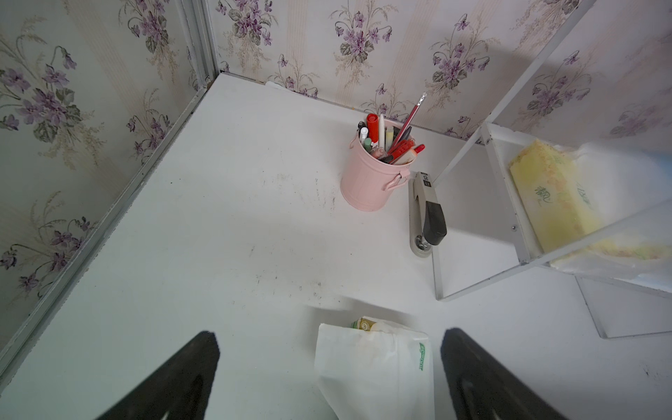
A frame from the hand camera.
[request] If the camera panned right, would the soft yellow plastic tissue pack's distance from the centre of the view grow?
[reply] No.
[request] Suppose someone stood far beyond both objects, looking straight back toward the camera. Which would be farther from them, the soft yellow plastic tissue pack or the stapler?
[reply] The soft yellow plastic tissue pack.
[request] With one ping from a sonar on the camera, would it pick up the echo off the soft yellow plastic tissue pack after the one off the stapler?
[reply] No.
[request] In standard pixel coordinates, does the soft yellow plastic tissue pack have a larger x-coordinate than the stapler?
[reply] Yes.
